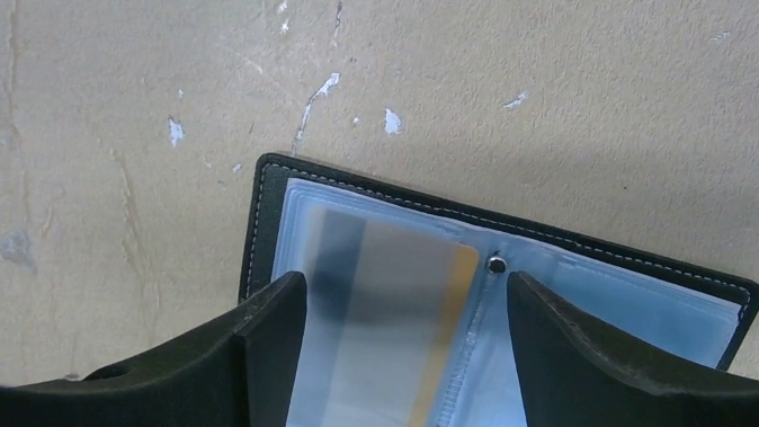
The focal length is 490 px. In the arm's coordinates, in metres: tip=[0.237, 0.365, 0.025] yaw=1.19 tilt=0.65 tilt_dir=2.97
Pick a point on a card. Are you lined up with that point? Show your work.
Card: pixel (386, 331)
Spot straight below the gripper: (411, 271)
Offset right in the image ~ -0.009 m
Offset up in the image ~ -0.023 m
Image right, in the arm's axes = (cos(yaw), sin(yaw)) = (cos(1.19), sin(1.19)) = (0.372, 0.928)
Image up, in the arm's axes = (-sin(yaw), cos(yaw)) = (-0.928, 0.372)
Move = offset right * image right + offset up * image up = -0.009 * (0.372, 0.928) + (-0.023) * (-0.928, 0.372) = (0.018, -0.017) m
Target = tip + move = (0.237, 0.365) + (0.018, -0.017) = (0.255, 0.348) m
Distance to move = sqrt(0.018**2 + (-0.017)**2) = 0.025 m
Lined up (within 0.02 m)? 0.025 >= 0.02, so no
